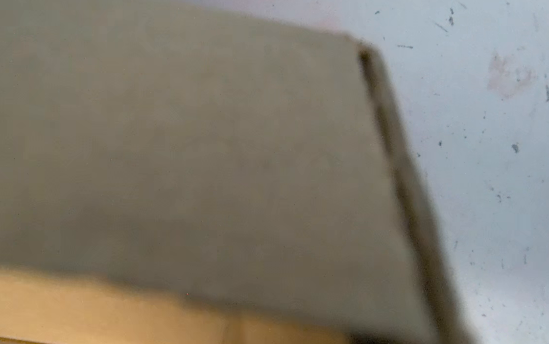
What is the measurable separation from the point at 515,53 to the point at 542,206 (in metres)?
0.08

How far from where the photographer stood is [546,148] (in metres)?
0.21

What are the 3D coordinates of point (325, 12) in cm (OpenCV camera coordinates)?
(2.7, -7.9, 18.7)

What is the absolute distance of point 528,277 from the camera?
7.85 inches

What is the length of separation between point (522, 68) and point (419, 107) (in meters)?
0.07

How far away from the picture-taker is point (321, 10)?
18.7 cm

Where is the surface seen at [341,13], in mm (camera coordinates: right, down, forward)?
(35, -79, 189)

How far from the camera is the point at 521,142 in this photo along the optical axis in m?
0.21

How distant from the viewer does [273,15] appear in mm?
180

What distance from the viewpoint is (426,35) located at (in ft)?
0.66

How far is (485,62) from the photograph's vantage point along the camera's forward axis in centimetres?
20.8

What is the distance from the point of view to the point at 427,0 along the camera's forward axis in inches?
7.99

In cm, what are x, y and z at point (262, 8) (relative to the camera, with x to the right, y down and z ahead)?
(-0.7, -7.9, 17.9)

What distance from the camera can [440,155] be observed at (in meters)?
0.19
